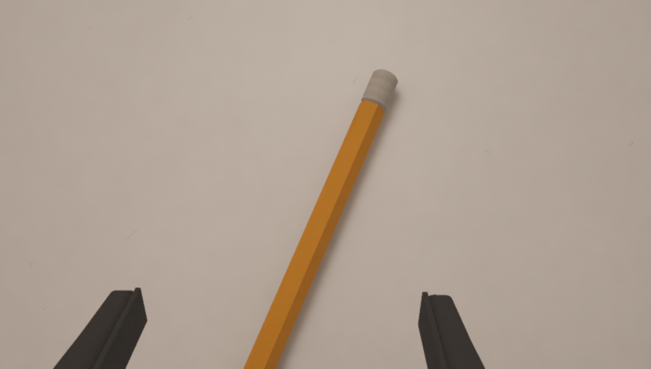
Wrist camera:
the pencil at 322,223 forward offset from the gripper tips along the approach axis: 0.056m
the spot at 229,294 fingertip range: 0.070m
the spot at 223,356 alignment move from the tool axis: 0.026m left; 0.056m down
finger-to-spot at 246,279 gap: 0.067m
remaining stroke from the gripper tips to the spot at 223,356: 0.036m
